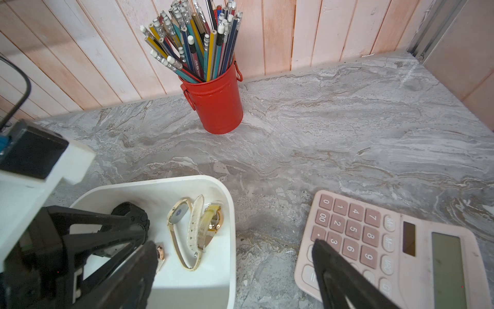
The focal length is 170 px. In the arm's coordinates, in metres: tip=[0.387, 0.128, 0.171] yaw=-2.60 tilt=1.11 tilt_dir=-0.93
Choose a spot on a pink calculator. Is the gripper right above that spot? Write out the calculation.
Pink calculator: pixel (387, 241)
Going straight down, the gripper lands at: (263, 272)
Gap right in the image ≈ 0.144 m
Gap up in the image ≈ 0.026 m
Image right, in the arm's axes = (cos(yaw), sin(yaw)) = (cos(-2.60), sin(-2.60)) = (-0.857, -0.516)
Image up, in the arm's axes = (-sin(yaw), cos(yaw)) = (0.516, -0.857)
Move = gap right × image right + gap up × image up = 0.144 × (-0.857, -0.516) + 0.026 × (0.516, -0.857) = (-0.110, -0.097) m
Goal = tip + move = (0.387, 0.128) + (-0.110, -0.097) = (0.277, 0.031) m
Length of the move = √((-0.110)² + (-0.097)²) = 0.147 m
Lined up (within 0.02 m)? 0.147 ≥ 0.02, so no
